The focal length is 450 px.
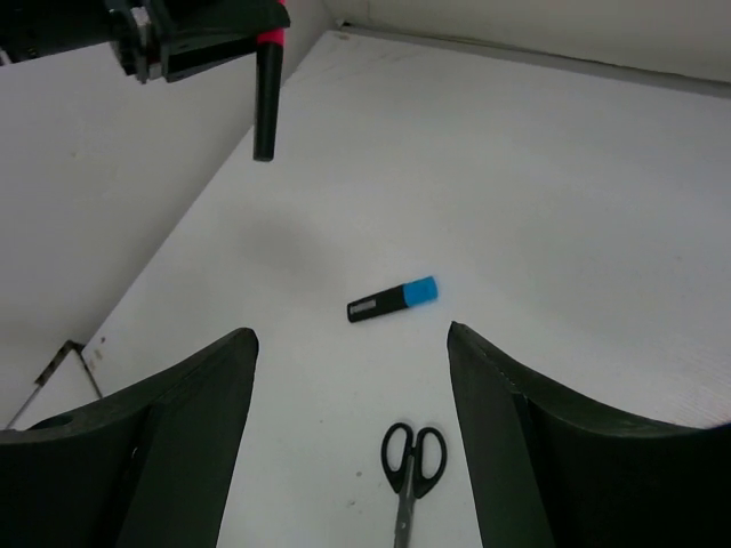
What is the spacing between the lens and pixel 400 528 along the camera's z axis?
395 mm

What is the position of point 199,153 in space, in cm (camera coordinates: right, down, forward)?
(-29.1, -21.4, 77.6)

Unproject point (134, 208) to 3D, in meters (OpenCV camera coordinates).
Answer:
(-0.388, -0.114, 0.744)

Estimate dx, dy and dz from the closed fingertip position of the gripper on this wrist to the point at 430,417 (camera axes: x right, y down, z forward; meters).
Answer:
(0.064, 0.113, 0.278)

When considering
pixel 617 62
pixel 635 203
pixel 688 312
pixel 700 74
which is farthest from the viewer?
pixel 617 62

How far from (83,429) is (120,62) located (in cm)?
27.4

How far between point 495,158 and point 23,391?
83.6cm

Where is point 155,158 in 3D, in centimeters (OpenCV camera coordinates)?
(-34.6, -19.5, 73.3)

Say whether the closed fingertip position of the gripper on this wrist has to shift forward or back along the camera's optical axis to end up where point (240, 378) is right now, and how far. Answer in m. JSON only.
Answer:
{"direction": "back", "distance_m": 0.021}

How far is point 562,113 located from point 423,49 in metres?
0.248

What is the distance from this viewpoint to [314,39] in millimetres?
816

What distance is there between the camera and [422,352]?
1.500ft

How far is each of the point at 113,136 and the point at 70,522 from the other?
75.0 centimetres

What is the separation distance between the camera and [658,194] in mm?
407

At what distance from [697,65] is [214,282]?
625 millimetres

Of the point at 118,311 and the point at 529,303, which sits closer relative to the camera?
the point at 529,303

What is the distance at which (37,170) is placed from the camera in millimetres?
634

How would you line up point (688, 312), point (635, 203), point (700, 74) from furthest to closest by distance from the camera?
point (700, 74), point (635, 203), point (688, 312)

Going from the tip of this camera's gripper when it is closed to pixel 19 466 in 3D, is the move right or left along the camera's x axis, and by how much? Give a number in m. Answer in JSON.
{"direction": "left", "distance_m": 0.033}

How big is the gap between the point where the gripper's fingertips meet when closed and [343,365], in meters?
0.355

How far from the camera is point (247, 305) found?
23.73 inches

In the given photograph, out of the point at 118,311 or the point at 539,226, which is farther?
the point at 118,311

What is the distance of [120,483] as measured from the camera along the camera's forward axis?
0.068 m

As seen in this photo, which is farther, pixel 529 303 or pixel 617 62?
pixel 617 62

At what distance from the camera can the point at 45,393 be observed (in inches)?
29.35

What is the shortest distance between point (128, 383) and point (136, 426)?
67.5 cm

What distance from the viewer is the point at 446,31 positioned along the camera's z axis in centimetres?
63.1
